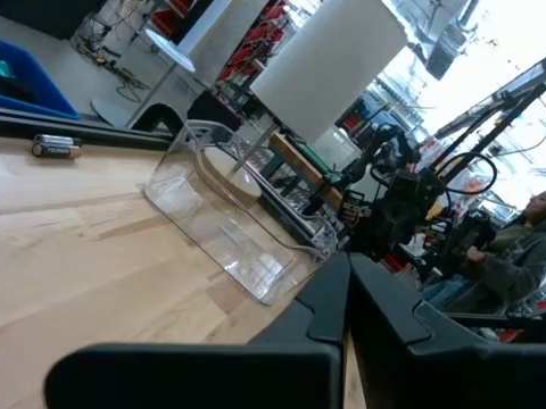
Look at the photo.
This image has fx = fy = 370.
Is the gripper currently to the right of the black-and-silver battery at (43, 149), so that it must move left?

yes

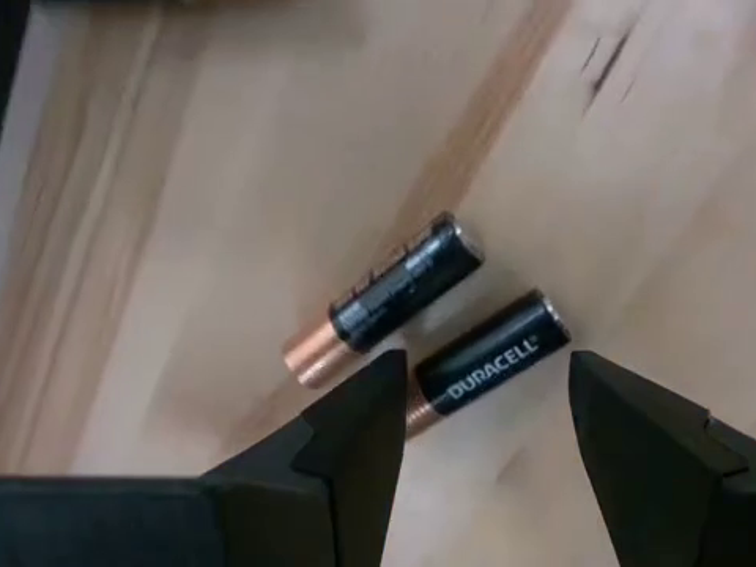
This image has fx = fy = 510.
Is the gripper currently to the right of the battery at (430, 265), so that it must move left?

yes

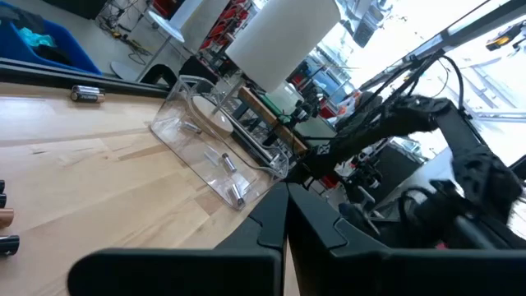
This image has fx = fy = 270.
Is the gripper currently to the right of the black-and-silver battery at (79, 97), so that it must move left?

yes

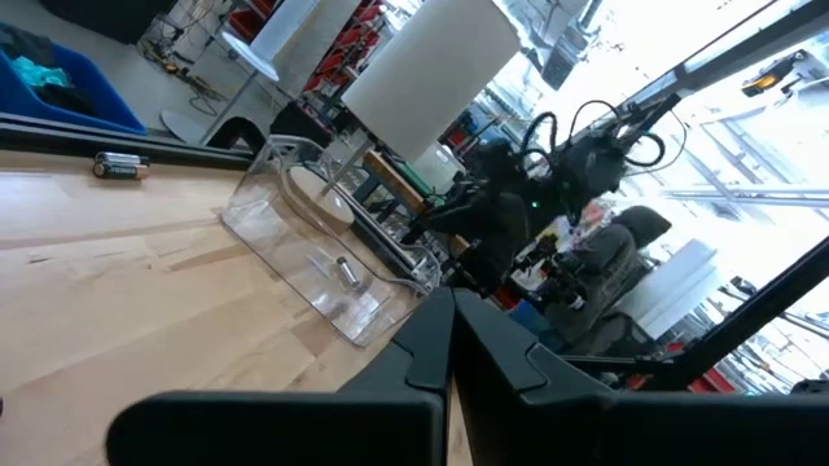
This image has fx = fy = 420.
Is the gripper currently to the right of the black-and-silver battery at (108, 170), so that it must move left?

yes

